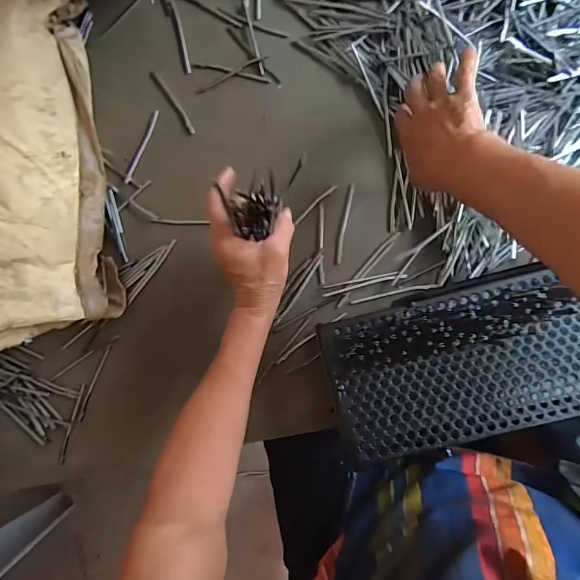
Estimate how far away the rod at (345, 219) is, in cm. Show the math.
Endpoints: (351, 184), (336, 265)
Actual size: about 10.5 cm
Size in pixels = sqrt((351 - 336)^2 + (265 - 184)^2) = 82 px
Focal length: about 390 px
Depth = focal length * actual size / size in pixels = 390 * 10.5 / 82 = 49.9 cm
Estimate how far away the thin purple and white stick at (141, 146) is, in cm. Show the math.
Endpoints: (158, 110), (125, 183)
Actual size: about 10.8 cm
Size in pixels = sqrt((158 - 125)^2 + (183 - 110)^2) = 80 px
Depth = focal length * actual size / size in pixels = 390 * 10.8 / 80 = 52.6 cm
